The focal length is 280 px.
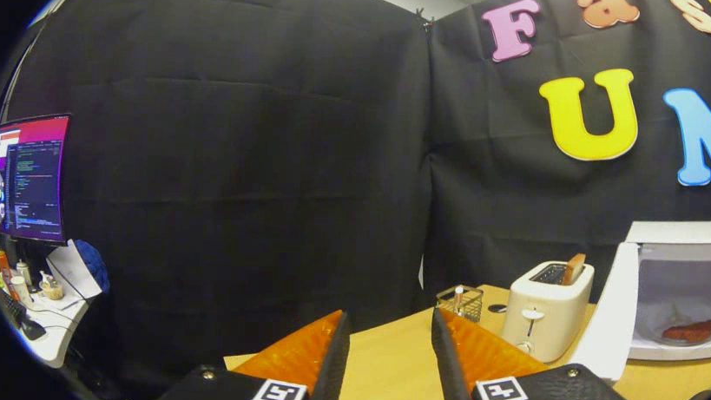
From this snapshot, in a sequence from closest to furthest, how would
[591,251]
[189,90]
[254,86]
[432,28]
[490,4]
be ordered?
[591,251], [189,90], [254,86], [490,4], [432,28]

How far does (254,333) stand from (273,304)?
13.5 cm

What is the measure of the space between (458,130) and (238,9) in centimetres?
97.8

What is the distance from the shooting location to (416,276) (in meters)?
0.981

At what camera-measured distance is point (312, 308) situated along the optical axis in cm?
85.4

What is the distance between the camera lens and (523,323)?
34.5cm

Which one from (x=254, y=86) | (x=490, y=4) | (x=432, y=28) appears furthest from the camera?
(x=432, y=28)

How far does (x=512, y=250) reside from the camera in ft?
2.571

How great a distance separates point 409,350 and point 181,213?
68.1cm

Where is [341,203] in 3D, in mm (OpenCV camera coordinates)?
(-45, 13, 902)

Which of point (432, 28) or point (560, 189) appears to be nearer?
point (560, 189)

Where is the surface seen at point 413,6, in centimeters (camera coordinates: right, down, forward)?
(36.4, -164.8, 160.7)

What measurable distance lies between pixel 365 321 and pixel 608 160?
0.984 m

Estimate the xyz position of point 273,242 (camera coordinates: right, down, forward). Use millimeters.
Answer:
(-243, 141, 802)

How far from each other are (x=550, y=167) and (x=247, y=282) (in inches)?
38.36

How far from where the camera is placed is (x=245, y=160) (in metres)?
0.761

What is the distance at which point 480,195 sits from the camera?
906mm

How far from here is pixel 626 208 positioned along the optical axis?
1.609 ft

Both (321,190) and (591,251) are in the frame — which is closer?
(591,251)

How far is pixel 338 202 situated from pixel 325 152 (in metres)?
0.186

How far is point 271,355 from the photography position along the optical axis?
92 mm

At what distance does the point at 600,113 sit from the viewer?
0.553 meters

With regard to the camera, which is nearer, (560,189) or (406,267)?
(560,189)
